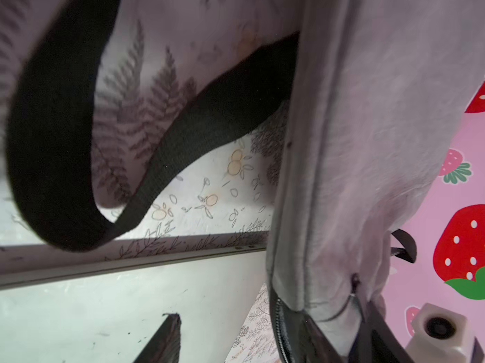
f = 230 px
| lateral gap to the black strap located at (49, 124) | Left: 6.5 cm |
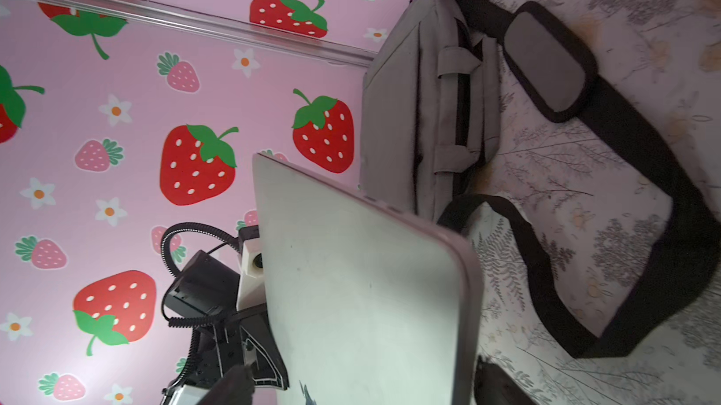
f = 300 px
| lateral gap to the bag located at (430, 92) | Right: 10.2 cm |
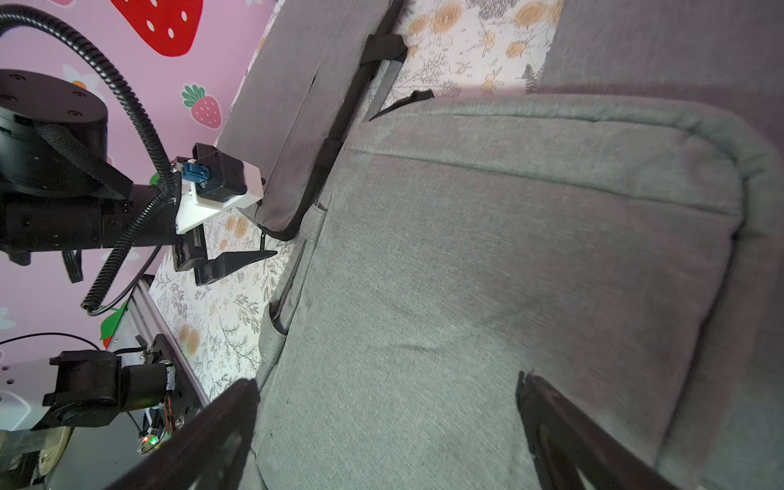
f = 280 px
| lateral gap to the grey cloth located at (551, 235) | Right: 9.5 cm |
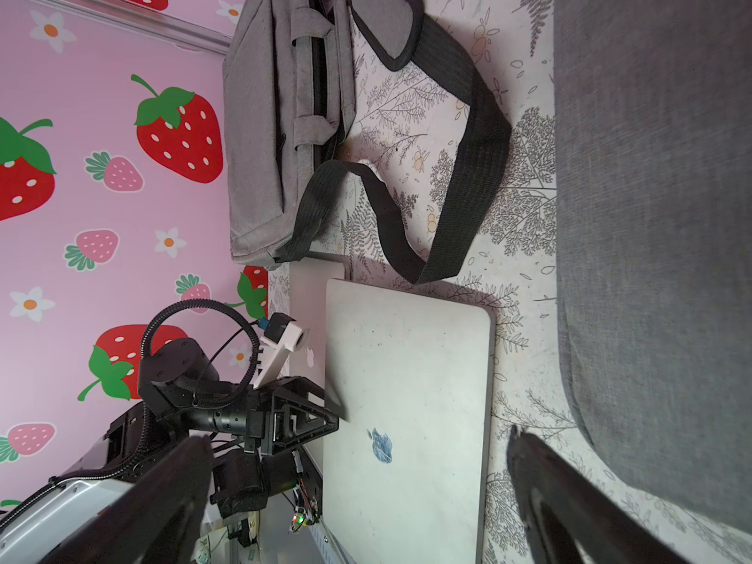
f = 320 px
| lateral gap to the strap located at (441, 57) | Right: 6.7 cm |
